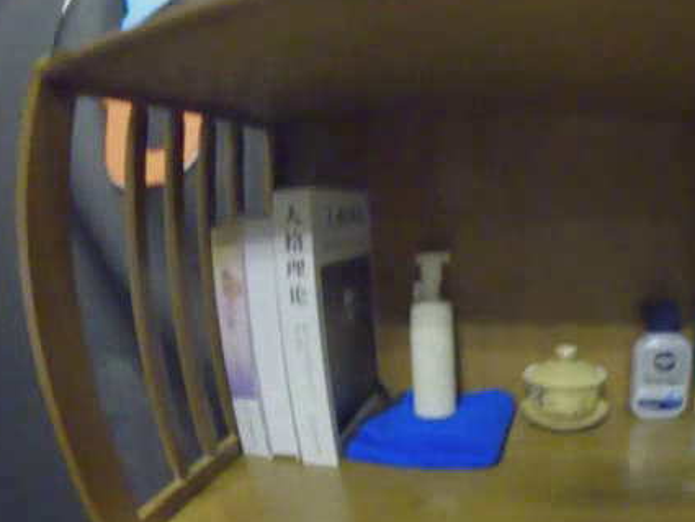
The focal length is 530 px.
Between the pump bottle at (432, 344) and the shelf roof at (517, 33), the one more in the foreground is the shelf roof.
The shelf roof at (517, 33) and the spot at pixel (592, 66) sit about nine centimetres from each other.
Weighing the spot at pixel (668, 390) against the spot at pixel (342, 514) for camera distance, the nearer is the spot at pixel (342, 514).
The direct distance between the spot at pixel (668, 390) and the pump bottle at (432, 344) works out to twenty-five centimetres.
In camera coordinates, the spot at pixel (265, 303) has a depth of forty-five centimetres.
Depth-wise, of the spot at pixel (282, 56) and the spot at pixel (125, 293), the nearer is the spot at pixel (282, 56).
